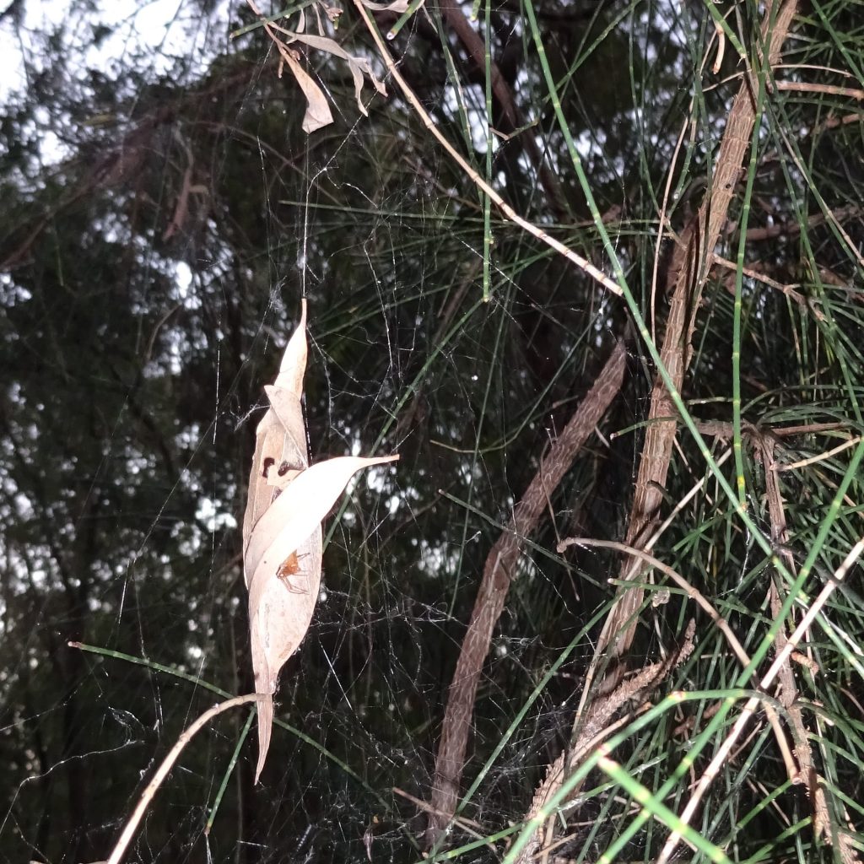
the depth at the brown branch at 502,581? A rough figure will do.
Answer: The distance between the lens and the brown branch at 502,581 is 42 centimetres.
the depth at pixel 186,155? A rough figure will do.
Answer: The distance between the lens and pixel 186,155 is 55 centimetres.
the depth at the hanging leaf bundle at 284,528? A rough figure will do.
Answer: The distance between the lens and the hanging leaf bundle at 284,528 is 28 centimetres.
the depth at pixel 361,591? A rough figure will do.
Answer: The distance between the lens and pixel 361,591 is 44 centimetres.
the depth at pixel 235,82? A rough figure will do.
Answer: The distance between the lens and pixel 235,82 is 53 centimetres.
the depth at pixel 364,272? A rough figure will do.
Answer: The distance between the lens and pixel 364,272 is 50 centimetres.
